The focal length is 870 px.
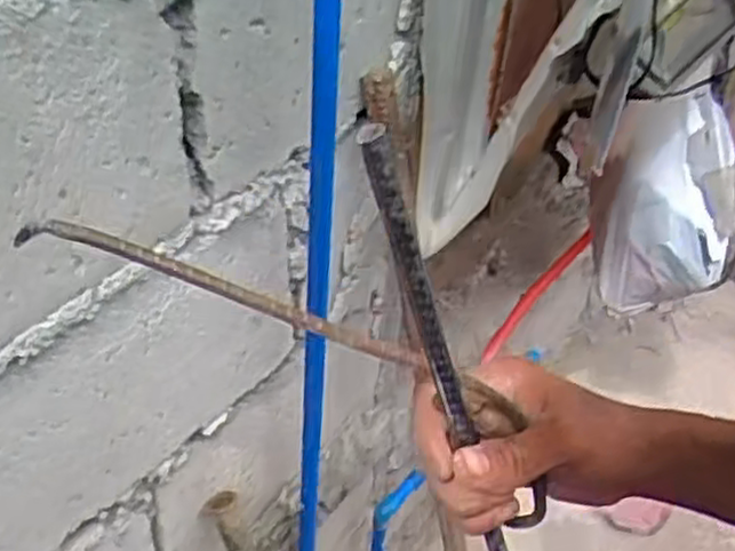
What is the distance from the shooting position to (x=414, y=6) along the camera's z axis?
0.800 m

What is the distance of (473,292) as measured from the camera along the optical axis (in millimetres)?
1303

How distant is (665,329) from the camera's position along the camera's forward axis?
6.479 ft

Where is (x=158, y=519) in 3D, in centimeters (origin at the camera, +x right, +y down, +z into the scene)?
(-19.4, 22.7, 81.6)

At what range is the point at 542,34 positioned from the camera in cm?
99.5

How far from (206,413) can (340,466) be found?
325 millimetres

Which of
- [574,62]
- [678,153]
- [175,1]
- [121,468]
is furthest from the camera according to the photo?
[678,153]

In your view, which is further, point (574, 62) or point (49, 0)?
point (574, 62)

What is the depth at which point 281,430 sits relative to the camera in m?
0.953

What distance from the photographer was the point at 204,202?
2.255 ft

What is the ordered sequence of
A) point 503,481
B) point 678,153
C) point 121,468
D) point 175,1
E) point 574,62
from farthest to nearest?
point 678,153 → point 574,62 → point 121,468 → point 175,1 → point 503,481

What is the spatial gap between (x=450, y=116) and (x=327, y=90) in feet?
0.974

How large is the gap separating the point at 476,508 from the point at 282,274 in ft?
1.525

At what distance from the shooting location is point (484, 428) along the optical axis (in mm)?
400

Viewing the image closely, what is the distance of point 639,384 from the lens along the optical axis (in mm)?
1950

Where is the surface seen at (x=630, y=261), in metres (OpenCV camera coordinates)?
(0.367, -0.020, 1.194)

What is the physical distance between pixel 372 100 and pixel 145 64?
0.883ft

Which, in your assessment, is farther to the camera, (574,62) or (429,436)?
(574,62)

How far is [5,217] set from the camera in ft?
1.749

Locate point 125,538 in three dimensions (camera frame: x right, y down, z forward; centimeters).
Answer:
(-21.6, 23.5, 78.4)

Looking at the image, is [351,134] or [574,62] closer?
[351,134]

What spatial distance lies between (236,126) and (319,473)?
519 millimetres

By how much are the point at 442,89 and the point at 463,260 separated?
53.5 cm
